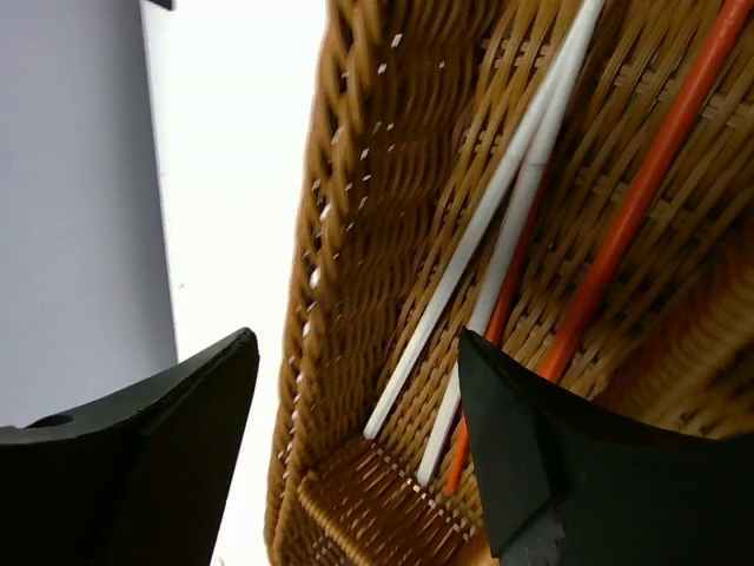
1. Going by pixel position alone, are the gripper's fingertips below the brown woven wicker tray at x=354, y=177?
yes
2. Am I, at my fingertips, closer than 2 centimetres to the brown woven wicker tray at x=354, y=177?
no
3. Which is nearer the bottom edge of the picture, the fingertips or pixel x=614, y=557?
pixel x=614, y=557
